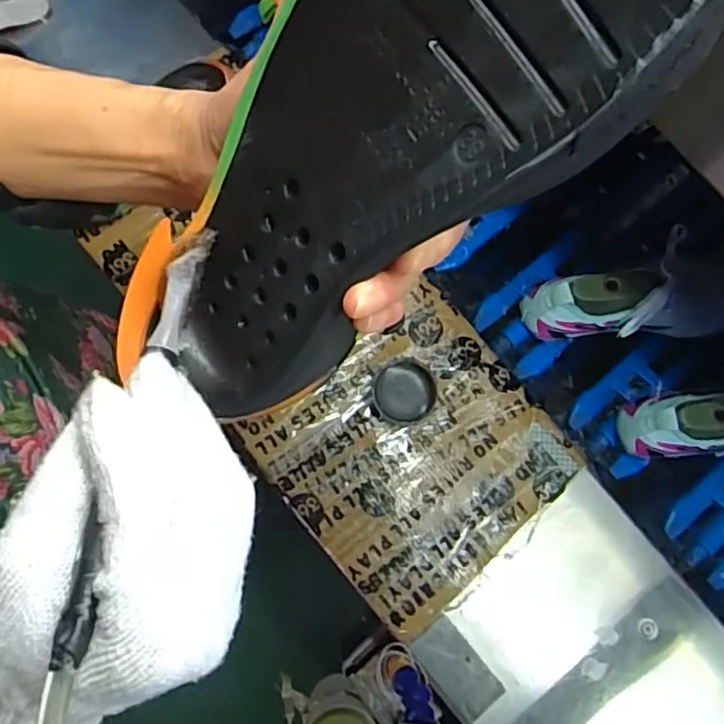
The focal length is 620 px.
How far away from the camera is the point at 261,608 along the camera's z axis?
1100 mm

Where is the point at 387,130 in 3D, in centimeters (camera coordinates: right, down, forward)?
(0.8, -7.8, 20.7)

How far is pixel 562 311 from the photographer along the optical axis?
1.883ft

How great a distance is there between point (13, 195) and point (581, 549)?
21.04 inches

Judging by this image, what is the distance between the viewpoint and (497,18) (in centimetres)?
17.6

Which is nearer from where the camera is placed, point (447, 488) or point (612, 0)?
point (612, 0)

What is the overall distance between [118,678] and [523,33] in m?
0.224

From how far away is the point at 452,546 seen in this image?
56.5 centimetres

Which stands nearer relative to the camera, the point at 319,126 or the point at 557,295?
the point at 319,126

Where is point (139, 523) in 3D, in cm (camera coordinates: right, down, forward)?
(-7.1, 5.1, 19.6)

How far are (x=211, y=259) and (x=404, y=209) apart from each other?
100 millimetres

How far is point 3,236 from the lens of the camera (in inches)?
22.55

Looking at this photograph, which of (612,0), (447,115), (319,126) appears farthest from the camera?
(319,126)

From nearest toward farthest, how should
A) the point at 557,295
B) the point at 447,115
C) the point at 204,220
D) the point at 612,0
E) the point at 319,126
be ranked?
the point at 612,0 < the point at 447,115 < the point at 319,126 < the point at 204,220 < the point at 557,295

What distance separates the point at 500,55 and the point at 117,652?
0.692 ft

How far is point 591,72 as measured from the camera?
161 mm

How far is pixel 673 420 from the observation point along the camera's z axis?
0.541 m

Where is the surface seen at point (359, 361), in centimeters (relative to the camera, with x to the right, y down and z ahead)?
(-0.2, 0.0, 59.2)

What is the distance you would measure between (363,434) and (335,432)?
0.087ft

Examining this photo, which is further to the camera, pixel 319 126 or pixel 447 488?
pixel 447 488

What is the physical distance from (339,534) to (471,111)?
44.8cm

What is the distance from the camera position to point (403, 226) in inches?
8.17

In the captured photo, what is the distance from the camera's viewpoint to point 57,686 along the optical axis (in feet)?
0.607
